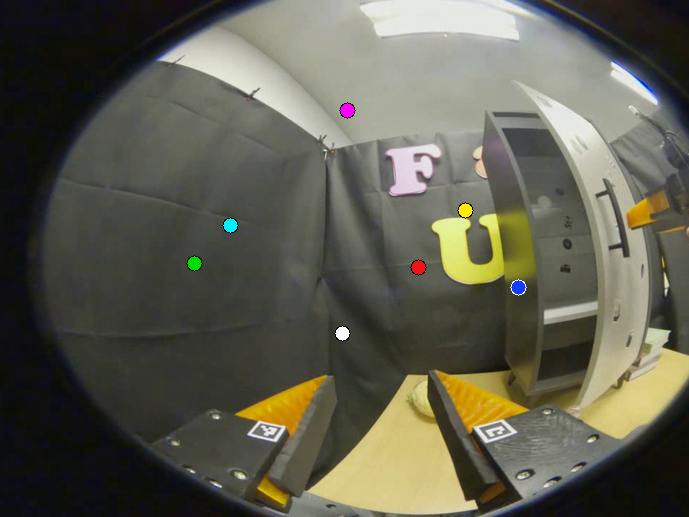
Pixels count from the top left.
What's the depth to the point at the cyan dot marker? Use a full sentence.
In camera coordinates, the point at the cyan dot marker has a depth of 69.2 centimeters.
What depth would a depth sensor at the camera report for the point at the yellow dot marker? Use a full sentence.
From the lens, the point at the yellow dot marker is about 88.8 centimeters away.
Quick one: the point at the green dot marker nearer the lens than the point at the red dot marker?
yes
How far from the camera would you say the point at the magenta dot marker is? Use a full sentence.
The z-distance from the camera to the point at the magenta dot marker is 214.9 centimeters.
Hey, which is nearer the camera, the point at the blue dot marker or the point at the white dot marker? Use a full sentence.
In this photo, of the point at the blue dot marker and the point at the white dot marker, the one closer to the camera is the point at the blue dot marker.
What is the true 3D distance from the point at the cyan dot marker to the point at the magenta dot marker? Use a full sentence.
Measured in 3D, the distance from the point at the cyan dot marker to the point at the magenta dot marker is 236.0 centimeters.
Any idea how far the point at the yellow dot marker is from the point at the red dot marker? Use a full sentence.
The distance from the point at the yellow dot marker to the point at the red dot marker is 36.6 centimeters.
